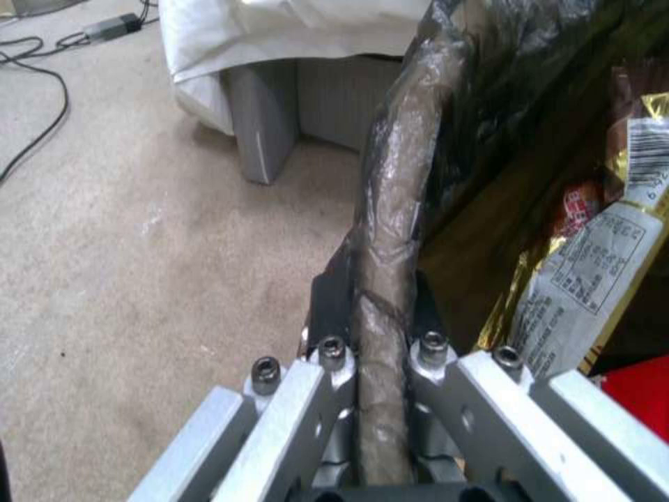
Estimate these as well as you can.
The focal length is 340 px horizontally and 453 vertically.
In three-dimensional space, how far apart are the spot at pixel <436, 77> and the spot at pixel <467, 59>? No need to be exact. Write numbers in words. eighteen millimetres
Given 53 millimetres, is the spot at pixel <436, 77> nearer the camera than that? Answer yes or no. no
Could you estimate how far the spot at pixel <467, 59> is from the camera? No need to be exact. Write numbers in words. one hundred thirty-five millimetres
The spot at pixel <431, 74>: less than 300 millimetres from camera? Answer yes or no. yes
